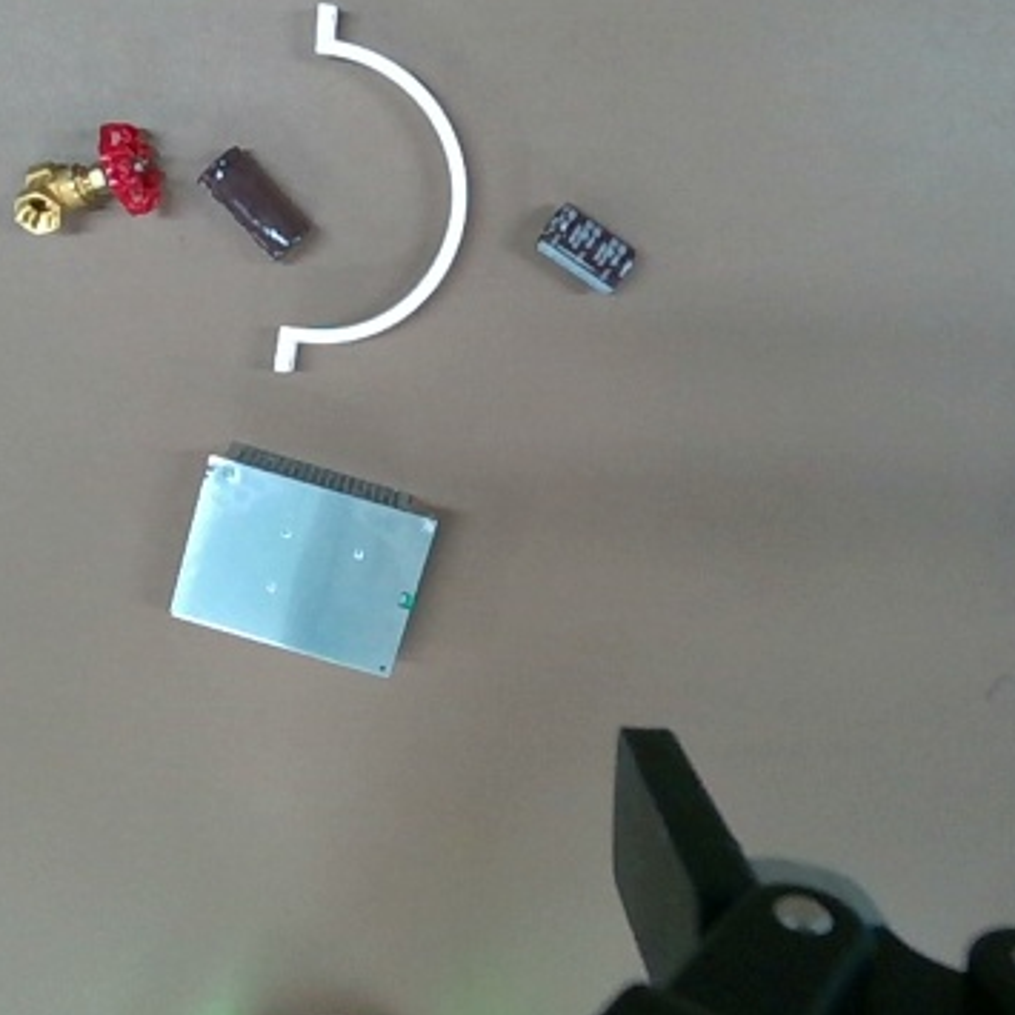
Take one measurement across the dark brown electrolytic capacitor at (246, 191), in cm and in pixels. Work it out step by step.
True span ≈ 6.1 cm
Edges: (218, 162), (297, 245)
Span in pixels = sqrt((297 - 218)^2 + (245 - 162)^2) = 115 px
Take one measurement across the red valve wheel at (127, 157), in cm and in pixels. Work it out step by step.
True span ≈ 4.9 cm
Edges: (116, 123), (146, 212)
Span in pixels = sqrt((146 - 116)^2 + (212 - 123)^2) = 94 px
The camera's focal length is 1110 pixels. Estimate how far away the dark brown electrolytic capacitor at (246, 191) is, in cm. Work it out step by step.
Depth = focal length * true span / span in pixels = 1110 * 6.1 / 115 = 58.9 cm
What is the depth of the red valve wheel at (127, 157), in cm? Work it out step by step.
Depth = focal length * true span / span in pixels = 1110 * 4.9 / 94 = 57.9 cm
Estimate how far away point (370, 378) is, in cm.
63.3
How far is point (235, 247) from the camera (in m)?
0.625
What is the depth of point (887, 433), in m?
0.621
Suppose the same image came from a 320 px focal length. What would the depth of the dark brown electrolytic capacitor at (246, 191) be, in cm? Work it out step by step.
Depth = focal length * true span / span in pixels = 320 * 6.1 / 115 = 17.0 cm
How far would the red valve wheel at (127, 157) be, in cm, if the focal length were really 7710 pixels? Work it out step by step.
Depth = focal length * true span / span in pixels = 7710 * 4.9 / 94 = 401.9 cm
